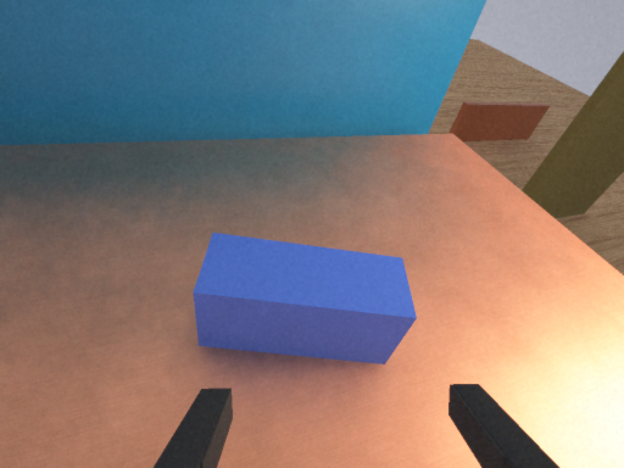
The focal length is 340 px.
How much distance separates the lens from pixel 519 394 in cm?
25.6

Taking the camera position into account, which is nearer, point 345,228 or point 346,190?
point 345,228

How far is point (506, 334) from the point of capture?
293 millimetres

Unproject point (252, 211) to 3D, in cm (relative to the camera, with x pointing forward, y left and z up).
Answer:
(35.0, 6.0, 2.3)

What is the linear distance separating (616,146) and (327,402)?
6.692 ft

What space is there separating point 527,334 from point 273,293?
0.233 meters

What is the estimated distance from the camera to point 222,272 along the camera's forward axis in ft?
0.694

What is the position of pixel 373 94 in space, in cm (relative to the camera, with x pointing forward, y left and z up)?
(54.7, -9.8, 22.1)

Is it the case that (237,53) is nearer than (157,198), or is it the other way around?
(157,198)

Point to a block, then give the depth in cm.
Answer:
(301, 300), 20.7 cm

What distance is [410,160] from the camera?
48.5cm

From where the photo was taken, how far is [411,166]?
18.63 inches

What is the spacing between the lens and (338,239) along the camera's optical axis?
0.342 m

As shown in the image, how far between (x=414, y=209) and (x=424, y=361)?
192 mm

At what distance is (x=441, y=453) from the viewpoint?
0.217 m

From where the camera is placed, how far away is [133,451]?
0.191 metres

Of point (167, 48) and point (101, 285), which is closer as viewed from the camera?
point (101, 285)

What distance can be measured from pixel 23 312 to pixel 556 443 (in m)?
0.374
